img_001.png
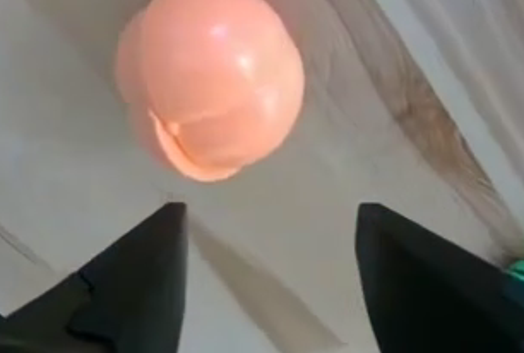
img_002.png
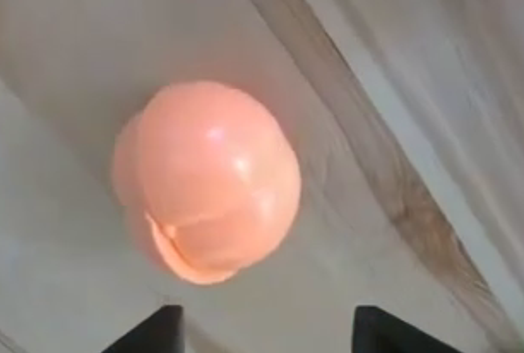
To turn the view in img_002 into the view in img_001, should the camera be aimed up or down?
down
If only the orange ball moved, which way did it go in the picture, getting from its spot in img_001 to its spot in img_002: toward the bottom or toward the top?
toward the bottom
